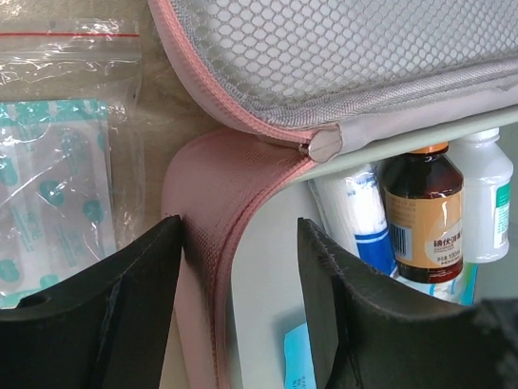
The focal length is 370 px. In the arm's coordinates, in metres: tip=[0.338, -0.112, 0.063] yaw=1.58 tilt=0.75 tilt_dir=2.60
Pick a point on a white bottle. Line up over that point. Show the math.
White bottle: at (484, 165)
Spot straight below the gripper: (200, 192)
Offset right in the image ~ 0.164 m
Offset up in the image ~ 0.008 m
Image right, in the arm's axes = (cos(yaw), sin(yaw)) = (cos(1.58), sin(1.58)) = (-0.009, 1.000)
Image up, in the arm's axes = (-sin(yaw), cos(yaw)) = (-1.000, -0.009)
Move = offset right * image right + offset up * image up = 0.164 * (-0.009, 1.000) + 0.008 * (-1.000, -0.009) = (-0.009, 0.164) m
Goal = tip + move = (0.338, -0.112) + (-0.009, 0.164) = (0.329, 0.052) m
Distance to move = sqrt((-0.009)**2 + 0.164**2) = 0.164 m
Lined up to begin with (within 0.02 m)? 0.164 >= 0.02, so no
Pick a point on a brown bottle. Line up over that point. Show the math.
Brown bottle: at (422, 182)
Spot straight below the gripper: (200, 192)
Offset right in the image ~ 0.116 m
Offset up in the image ~ 0.003 m
Image right, in the arm's axes = (cos(yaw), sin(yaw)) = (cos(1.58), sin(1.58)) = (-0.009, 1.000)
Image up, in the arm's axes = (-sin(yaw), cos(yaw)) = (-1.000, -0.009)
Move = offset right * image right + offset up * image up = 0.116 * (-0.009, 1.000) + 0.003 * (-1.000, -0.009) = (-0.004, 0.116) m
Goal = tip + move = (0.338, -0.112) + (-0.004, 0.116) = (0.334, 0.004) m
Distance to move = sqrt((-0.004)**2 + 0.116**2) = 0.116 m
Lined up to begin with (within 0.02 m)? 0.116 >= 0.02, so no
